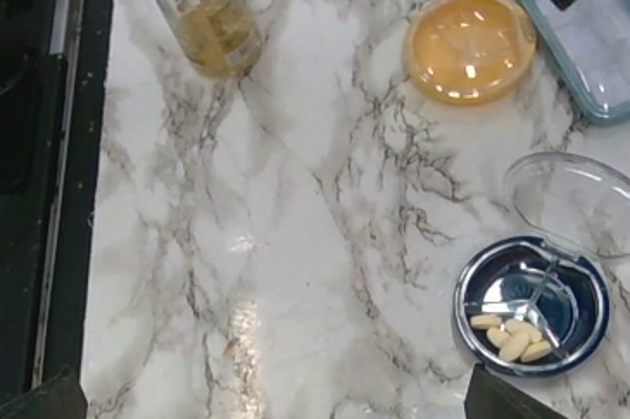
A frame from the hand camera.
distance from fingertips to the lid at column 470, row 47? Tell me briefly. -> From the end effector fingertips to the lid at column 470, row 47 it is 0.321 meters.
